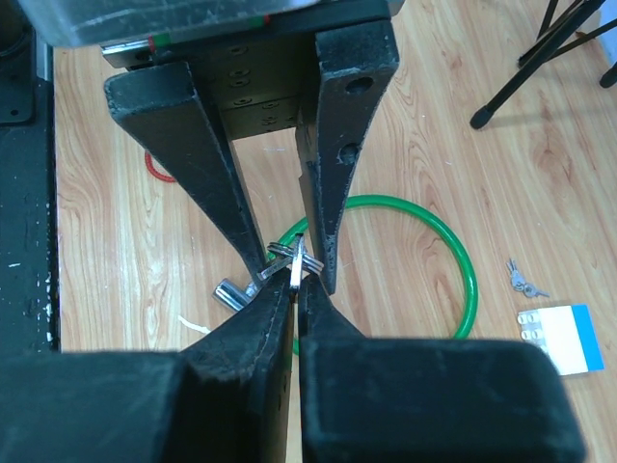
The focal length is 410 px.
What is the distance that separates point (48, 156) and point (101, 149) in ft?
0.158

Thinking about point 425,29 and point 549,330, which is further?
point 425,29

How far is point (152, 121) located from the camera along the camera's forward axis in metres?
0.103

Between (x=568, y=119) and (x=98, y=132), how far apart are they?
559mm

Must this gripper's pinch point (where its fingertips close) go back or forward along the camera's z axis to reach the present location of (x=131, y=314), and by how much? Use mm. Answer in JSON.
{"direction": "forward", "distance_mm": 219}

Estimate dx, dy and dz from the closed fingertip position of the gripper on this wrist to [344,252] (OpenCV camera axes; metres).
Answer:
(0.041, 0.004, 0.271)

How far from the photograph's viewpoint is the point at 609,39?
578mm

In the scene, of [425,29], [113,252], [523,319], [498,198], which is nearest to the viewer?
[113,252]

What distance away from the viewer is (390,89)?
1.610 ft

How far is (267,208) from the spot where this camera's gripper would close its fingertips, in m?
0.276

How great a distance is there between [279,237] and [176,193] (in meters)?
0.110

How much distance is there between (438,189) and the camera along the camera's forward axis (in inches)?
18.15

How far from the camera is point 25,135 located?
1.307 ft

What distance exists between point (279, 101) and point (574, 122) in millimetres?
527

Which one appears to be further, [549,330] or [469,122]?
[469,122]

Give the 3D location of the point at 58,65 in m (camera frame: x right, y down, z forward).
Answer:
(-0.259, -0.172, 0.428)

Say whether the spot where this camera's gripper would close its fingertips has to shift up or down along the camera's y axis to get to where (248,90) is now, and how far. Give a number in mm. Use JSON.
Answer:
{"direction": "up", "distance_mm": 62}

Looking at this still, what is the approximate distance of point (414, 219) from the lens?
0.445 m

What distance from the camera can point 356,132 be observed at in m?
0.130

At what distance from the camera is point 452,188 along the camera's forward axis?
465 mm

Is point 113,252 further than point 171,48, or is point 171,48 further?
point 113,252

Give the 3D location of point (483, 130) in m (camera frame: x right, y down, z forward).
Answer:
(0.213, -0.122, 0.497)

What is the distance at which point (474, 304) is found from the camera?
41.5 cm

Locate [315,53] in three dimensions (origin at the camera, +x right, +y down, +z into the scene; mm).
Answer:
(2, -45, 105)

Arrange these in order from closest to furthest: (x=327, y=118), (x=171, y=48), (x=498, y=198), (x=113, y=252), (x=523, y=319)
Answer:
(x=171, y=48)
(x=327, y=118)
(x=113, y=252)
(x=523, y=319)
(x=498, y=198)

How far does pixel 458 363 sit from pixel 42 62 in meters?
0.519

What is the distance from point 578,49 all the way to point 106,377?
714 mm
